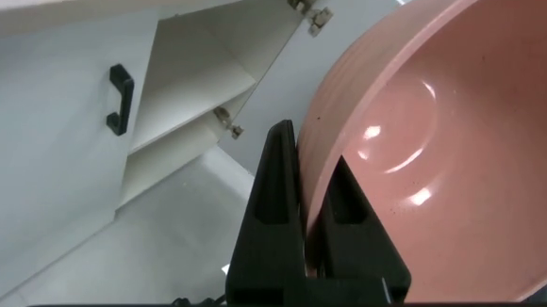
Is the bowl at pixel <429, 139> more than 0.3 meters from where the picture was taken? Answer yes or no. No.
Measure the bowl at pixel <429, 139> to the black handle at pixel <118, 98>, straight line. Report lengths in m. Around 0.283 meters.
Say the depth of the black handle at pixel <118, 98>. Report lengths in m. Around 0.309 meters.
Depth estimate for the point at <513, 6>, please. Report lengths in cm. Around 11.6 centimeters.
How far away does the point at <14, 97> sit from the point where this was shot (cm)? Around 20.5 centimeters.
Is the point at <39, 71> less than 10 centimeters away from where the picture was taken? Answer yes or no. No.
